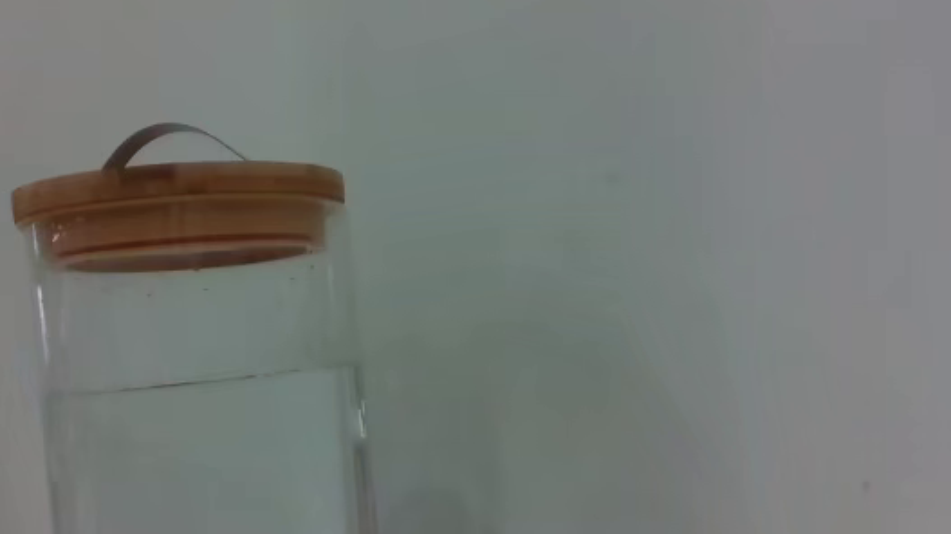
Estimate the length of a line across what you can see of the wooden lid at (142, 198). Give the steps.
Actual size ≈ 14.3 cm
Endpoints: (13, 198), (343, 198)
Apparent size = 343 - 13 = 330 px
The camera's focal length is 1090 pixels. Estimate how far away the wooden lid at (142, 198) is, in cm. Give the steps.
Distance from the camera = focal length * actual size / apparent size = 1090 * 14.3 / 330 = 47.2 cm
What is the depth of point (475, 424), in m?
0.606
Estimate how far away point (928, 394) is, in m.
0.441
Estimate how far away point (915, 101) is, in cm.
43.2
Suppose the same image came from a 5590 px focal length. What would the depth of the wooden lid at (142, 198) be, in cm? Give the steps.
Distance from the camera = focal length * actual size / apparent size = 5590 * 14.3 / 330 = 242.2 cm
